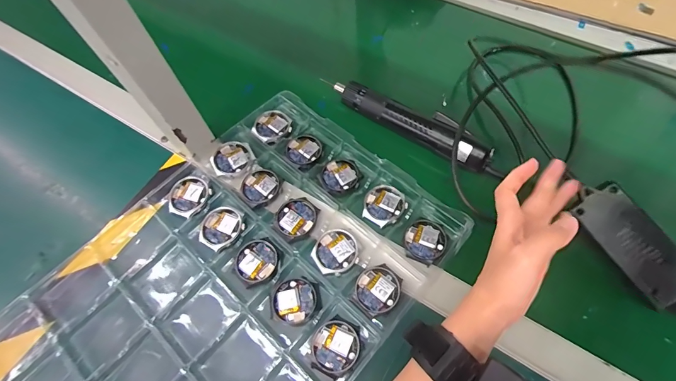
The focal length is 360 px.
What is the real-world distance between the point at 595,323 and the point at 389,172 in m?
0.26

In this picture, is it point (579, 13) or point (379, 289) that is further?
point (579, 13)

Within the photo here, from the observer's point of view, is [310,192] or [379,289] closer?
[379,289]

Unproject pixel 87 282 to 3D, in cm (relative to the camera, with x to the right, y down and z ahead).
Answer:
(-27.4, 10.1, 40.2)

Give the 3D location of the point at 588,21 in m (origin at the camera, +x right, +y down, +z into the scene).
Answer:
(0.370, -0.249, 0.518)

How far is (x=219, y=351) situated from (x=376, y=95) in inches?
13.24

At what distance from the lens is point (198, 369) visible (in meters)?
0.35

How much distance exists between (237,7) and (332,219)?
1.636ft

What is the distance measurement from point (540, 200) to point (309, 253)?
0.770 ft

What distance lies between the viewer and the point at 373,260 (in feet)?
1.23

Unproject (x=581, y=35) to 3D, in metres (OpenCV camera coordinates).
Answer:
(0.357, -0.228, 0.517)

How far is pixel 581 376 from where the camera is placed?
0.33 metres

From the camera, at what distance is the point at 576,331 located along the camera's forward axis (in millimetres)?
355

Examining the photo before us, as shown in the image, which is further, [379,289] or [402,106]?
[402,106]

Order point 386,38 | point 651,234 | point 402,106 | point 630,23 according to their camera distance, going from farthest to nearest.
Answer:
point 386,38
point 630,23
point 402,106
point 651,234

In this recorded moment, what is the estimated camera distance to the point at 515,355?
33.8 cm

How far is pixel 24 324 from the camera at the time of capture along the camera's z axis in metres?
0.39

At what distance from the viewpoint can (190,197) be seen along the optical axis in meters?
0.43

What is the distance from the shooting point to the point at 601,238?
1.142ft

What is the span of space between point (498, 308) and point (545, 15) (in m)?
0.48

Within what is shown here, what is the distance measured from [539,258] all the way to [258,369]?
0.27 meters

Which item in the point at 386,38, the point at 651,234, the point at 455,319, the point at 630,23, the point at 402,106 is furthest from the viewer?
the point at 386,38

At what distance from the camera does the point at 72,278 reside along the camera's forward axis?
0.41m
